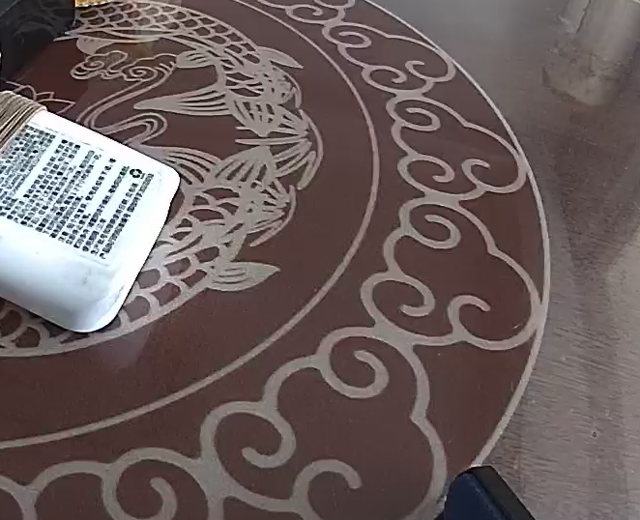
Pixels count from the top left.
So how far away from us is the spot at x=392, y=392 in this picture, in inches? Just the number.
5
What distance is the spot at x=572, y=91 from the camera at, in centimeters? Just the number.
24
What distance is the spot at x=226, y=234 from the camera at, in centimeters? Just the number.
16
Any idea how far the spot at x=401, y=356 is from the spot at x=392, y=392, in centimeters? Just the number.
1
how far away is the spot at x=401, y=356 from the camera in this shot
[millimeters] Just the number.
141
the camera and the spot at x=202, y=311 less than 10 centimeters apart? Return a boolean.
False
